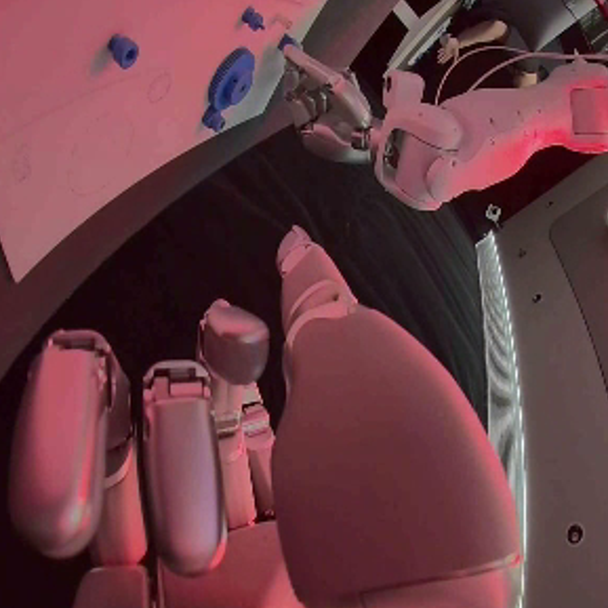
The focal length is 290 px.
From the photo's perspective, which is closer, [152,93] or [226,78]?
[152,93]

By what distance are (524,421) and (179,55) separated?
72.16 inches

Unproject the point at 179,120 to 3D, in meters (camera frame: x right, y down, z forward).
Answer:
(-0.120, -0.148, 0.248)

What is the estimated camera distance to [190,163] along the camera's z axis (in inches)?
13.72

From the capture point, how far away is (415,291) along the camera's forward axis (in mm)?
1477

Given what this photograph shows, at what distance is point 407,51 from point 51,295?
177.7 cm

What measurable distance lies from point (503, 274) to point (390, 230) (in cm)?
137.5

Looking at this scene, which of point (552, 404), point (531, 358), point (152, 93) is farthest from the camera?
point (531, 358)

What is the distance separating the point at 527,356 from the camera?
4.880 feet

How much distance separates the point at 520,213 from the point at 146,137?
3266 millimetres

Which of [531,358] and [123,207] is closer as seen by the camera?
[123,207]

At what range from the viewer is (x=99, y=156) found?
177mm

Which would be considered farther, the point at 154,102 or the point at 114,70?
the point at 154,102

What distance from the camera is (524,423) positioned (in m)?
1.24

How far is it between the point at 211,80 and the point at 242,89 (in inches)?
1.56

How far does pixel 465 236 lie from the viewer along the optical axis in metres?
2.53

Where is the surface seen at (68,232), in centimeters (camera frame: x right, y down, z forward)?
(-19.5, -5.5, 18.8)

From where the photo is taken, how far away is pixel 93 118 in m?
0.15

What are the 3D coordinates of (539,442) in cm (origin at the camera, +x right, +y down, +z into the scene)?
(124.9, 53.7, 110.5)

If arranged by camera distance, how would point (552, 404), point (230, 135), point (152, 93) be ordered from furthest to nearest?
point (552, 404) → point (230, 135) → point (152, 93)

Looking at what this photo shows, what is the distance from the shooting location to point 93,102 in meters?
0.14

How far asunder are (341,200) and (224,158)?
980mm

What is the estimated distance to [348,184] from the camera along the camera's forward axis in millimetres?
1457
